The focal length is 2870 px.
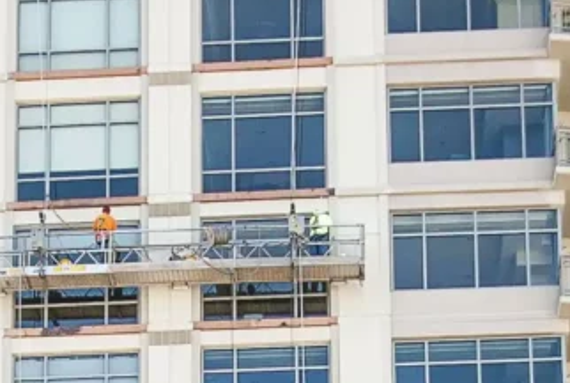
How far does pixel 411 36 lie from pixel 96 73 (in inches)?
251

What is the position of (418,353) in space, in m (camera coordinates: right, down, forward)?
(2.59, 3.14, 55.67)

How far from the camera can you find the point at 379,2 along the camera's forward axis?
189 feet

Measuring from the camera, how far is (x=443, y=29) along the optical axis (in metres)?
57.5

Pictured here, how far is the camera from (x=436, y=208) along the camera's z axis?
56.4m

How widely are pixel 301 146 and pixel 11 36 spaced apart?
6.39m

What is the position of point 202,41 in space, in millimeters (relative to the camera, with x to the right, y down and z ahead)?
(-1660, -3019, 57832)

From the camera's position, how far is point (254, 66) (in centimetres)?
5734

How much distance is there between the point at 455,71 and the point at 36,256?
29.8 ft

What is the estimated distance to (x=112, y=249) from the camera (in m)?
56.0

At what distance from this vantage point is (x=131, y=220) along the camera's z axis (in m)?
56.8

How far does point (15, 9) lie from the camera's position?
58.3 meters

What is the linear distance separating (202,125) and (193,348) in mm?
4607

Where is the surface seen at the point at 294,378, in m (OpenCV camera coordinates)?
(0.19, 3.62, 55.69)

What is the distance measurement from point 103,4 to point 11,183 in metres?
4.15

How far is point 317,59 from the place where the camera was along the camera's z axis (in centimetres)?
5722

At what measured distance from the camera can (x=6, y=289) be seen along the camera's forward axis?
5633 cm

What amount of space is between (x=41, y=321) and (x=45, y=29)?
608 cm
